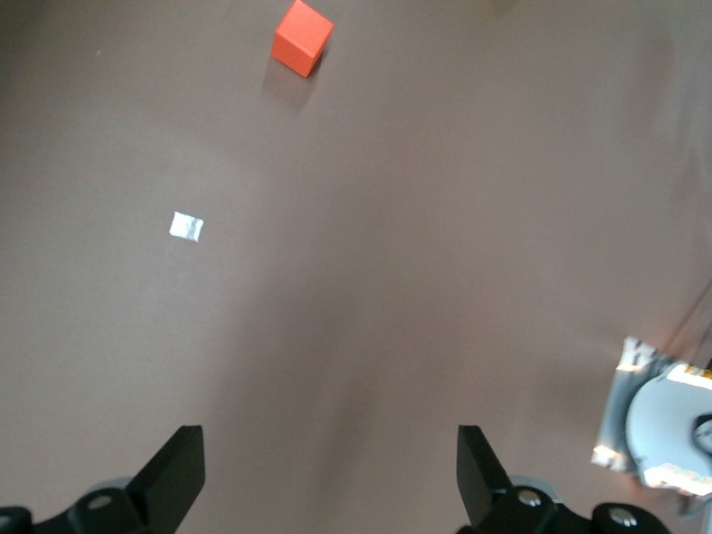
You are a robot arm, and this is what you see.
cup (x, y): no cup in view
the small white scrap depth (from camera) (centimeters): 46
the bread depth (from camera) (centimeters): no bread in view
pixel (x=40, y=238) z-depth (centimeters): 42
